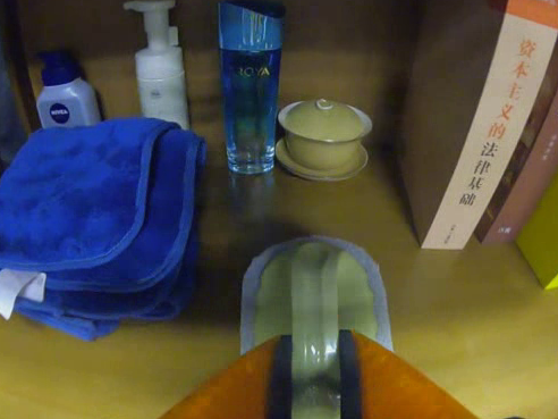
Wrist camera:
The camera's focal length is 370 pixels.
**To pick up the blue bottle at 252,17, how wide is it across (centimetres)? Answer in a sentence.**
From the image, the width of the blue bottle at 252,17 is estimated at 4.7 centimetres.

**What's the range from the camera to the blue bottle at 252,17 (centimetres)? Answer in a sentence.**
The estimated depth of the blue bottle at 252,17 from the camera is 24.4 centimetres.

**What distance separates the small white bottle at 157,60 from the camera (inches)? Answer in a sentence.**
The small white bottle at 157,60 has a depth from the camera of 11.2 inches.

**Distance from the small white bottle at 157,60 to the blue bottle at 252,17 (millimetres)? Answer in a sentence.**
The actual distance between the blue bottle at 252,17 and the small white bottle at 157,60 is close to 100 millimetres.

